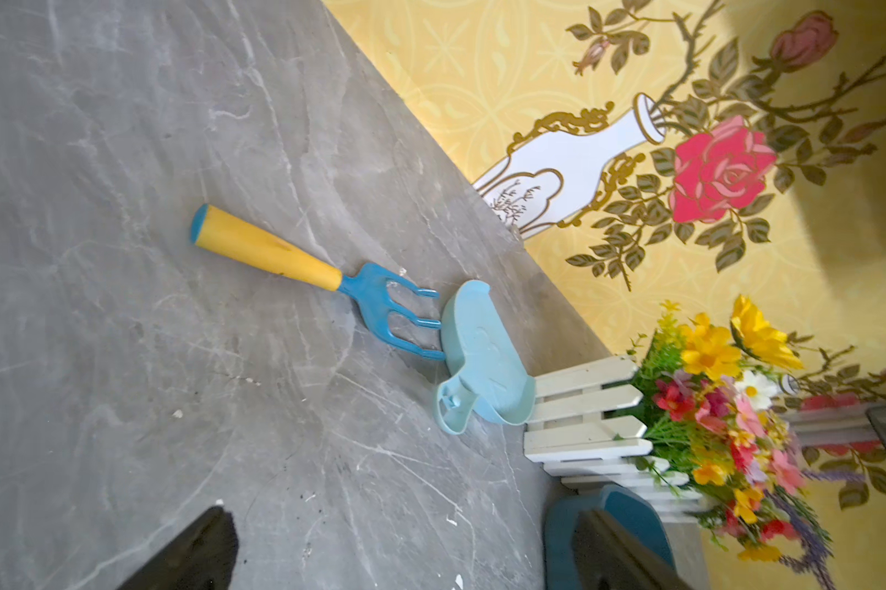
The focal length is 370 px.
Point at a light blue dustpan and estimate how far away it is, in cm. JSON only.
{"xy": [475, 324], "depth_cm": 40.8}
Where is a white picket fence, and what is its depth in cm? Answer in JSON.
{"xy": [585, 445], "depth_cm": 34.7}
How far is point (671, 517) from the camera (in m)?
0.42
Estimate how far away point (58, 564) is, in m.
0.15
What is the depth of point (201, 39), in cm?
28.8
